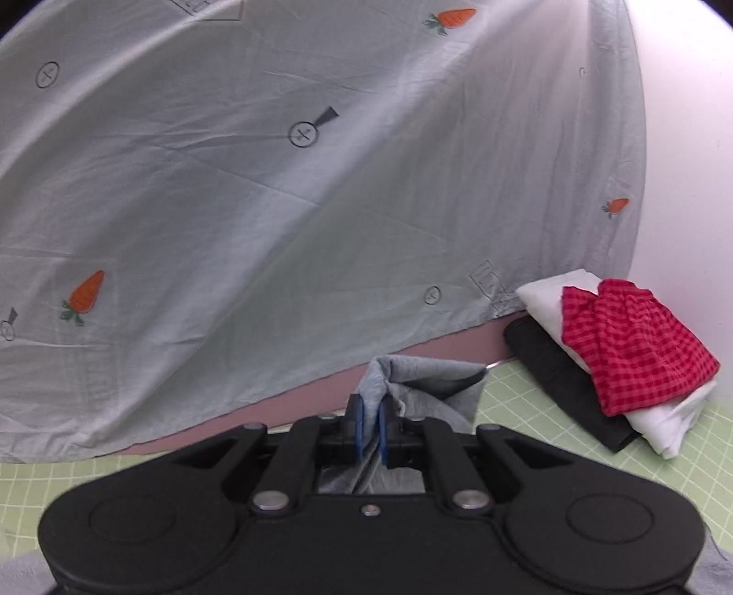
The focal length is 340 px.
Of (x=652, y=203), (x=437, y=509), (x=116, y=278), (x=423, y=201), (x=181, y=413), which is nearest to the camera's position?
(x=437, y=509)

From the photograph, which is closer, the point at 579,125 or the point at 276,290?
the point at 276,290

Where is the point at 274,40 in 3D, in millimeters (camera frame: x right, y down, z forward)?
(-92, -256, 227)

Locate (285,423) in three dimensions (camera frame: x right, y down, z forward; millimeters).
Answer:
(-110, 129, 399)

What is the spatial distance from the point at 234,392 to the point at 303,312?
127 mm

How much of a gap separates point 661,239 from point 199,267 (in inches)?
28.51

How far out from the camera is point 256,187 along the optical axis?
11.54 inches

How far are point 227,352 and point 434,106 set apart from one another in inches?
14.37

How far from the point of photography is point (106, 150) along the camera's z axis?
208 mm

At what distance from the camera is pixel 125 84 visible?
0.613ft

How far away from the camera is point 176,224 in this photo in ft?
0.90

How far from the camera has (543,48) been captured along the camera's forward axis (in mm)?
330

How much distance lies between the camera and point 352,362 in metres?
0.44

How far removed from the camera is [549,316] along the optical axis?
45.0 cm

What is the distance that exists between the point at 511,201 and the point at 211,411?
1.618ft

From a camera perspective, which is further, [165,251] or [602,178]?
[602,178]

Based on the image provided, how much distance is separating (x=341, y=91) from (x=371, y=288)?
238mm

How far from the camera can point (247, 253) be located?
12.24 inches

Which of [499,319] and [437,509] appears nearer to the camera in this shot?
[437,509]

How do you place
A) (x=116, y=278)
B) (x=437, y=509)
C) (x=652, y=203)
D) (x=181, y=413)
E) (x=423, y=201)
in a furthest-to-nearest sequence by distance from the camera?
1. (x=652, y=203)
2. (x=423, y=201)
3. (x=181, y=413)
4. (x=116, y=278)
5. (x=437, y=509)

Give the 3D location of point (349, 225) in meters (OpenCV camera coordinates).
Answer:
(-0.027, -0.105, 0.374)

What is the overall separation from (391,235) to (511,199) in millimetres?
201

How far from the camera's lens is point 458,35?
280mm
